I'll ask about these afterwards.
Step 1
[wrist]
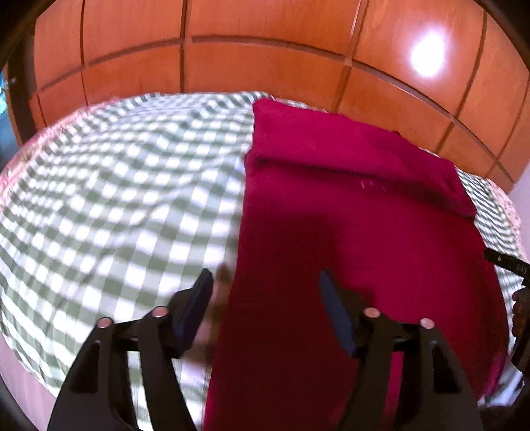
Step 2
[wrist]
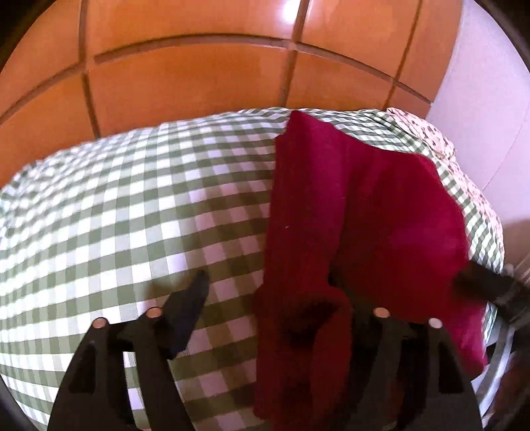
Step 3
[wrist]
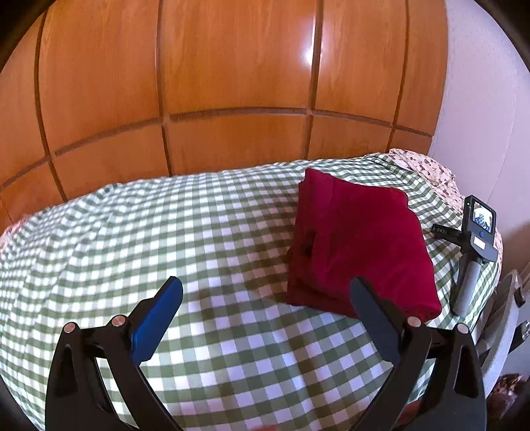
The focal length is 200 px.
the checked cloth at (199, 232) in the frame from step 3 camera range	30.4 cm.
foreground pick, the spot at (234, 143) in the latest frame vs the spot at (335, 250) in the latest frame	The spot at (335, 250) in the latest frame.
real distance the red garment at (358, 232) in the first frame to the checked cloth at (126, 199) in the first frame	22.6 cm.
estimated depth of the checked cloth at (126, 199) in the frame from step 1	17.1 cm.
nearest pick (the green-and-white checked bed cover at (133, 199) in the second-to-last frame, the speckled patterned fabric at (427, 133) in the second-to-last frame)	The green-and-white checked bed cover.
